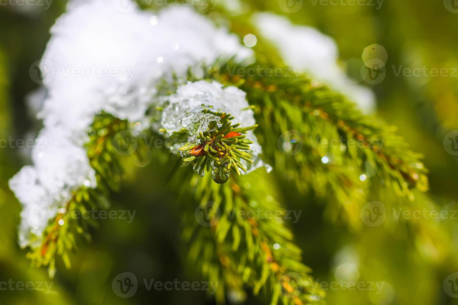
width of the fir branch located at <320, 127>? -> The true width of the fir branch located at <320, 127> is 3.9 cm.
